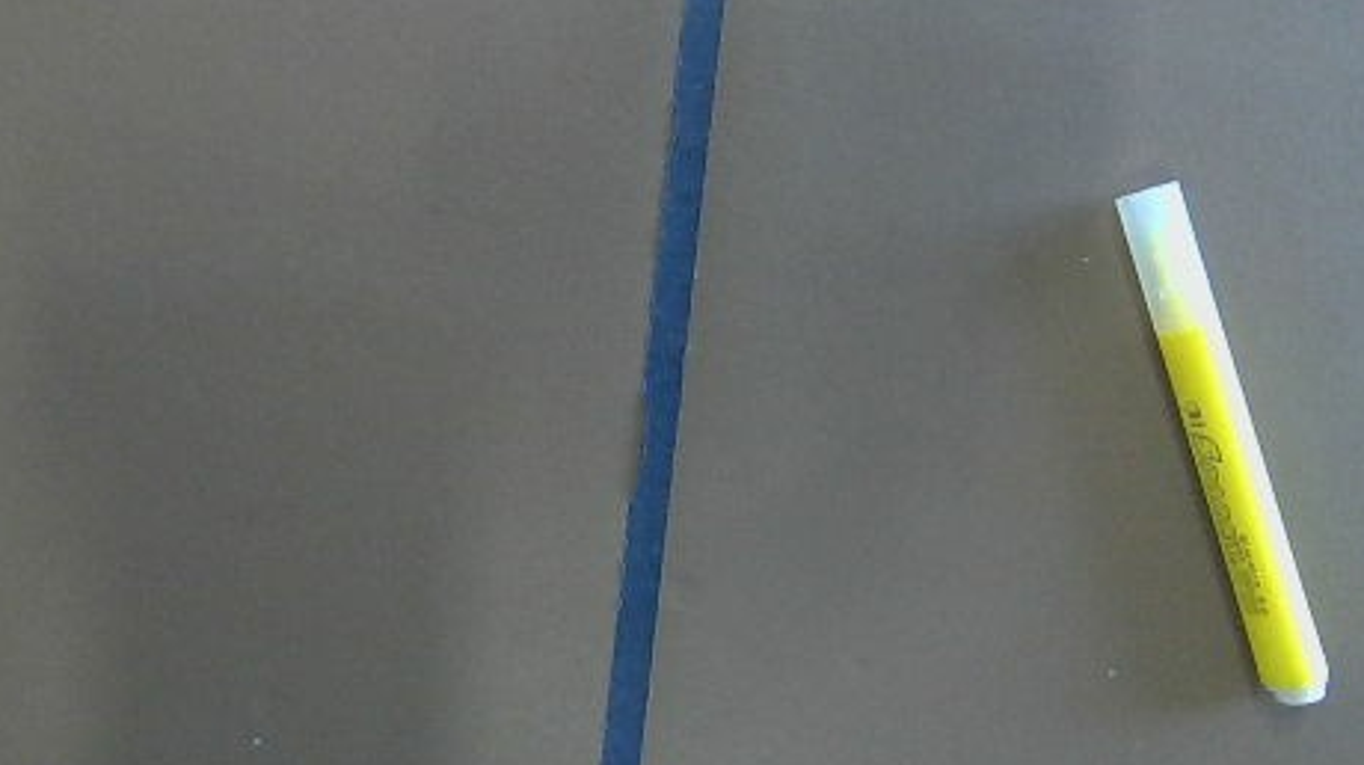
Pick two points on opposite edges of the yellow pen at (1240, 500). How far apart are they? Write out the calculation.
True span ~ 13.0 cm
Opposite edges: (1146, 192), (1302, 702)
Span in the image = sqrt((1302 - 1146)**2 + (702 - 192)**2) = 533 px
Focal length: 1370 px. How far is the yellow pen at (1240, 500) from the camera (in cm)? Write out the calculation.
Depth = focal length * true span / span in the image = 1370 * 13.0 / 533 = 33.4 cm
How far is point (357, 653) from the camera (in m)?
0.347
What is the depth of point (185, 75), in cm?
34.5
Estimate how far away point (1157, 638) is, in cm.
34.4
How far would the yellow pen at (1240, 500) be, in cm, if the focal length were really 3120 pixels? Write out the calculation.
Depth = focal length * true span / span in the image = 3120 * 13.0 / 533 = 76.1 cm
